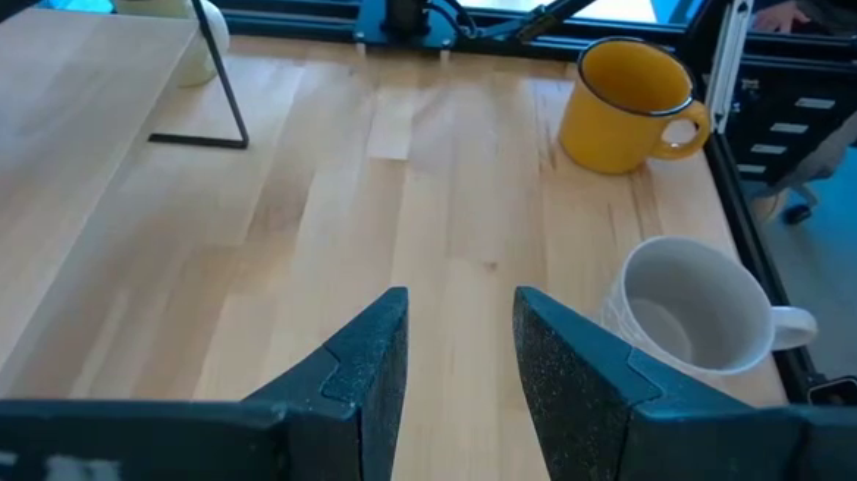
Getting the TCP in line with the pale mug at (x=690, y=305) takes twenty-one centimetres to the right and fourteen centimetres down.
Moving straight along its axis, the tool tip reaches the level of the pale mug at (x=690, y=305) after twenty-four centimetres.
